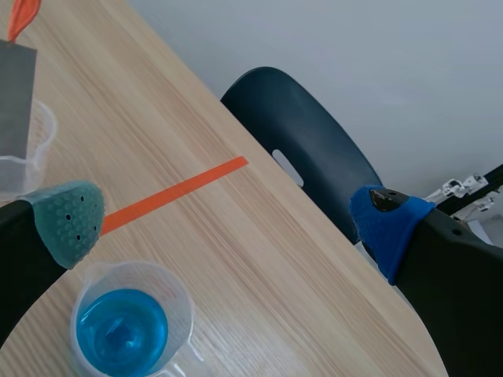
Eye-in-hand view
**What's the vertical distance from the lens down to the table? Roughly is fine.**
It's 35 cm up.

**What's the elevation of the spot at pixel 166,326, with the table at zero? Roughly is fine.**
Its height is 3 cm.

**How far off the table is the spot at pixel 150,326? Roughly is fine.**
Its height is 2 cm.

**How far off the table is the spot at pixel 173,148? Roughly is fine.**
It's 0 cm up.

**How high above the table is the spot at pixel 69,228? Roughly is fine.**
Its height is 26 cm.

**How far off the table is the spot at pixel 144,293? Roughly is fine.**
It's 4 cm up.

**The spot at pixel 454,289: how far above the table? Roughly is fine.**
Its height is 31 cm.

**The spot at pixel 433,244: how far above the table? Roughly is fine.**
Its height is 31 cm.

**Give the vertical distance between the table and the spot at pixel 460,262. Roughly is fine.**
It's 32 cm up.

